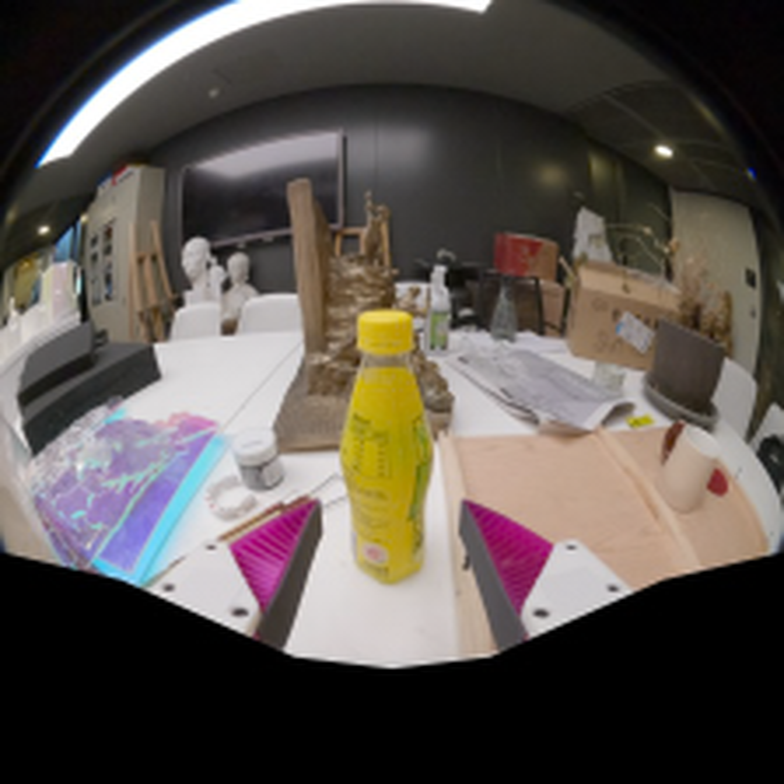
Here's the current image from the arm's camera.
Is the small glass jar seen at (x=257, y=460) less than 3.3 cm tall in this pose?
no
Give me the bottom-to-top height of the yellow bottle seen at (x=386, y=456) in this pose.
around 22 cm
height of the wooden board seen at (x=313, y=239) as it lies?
around 37 cm
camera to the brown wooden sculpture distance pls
around 53 cm
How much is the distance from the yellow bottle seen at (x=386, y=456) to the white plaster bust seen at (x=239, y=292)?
around 232 cm
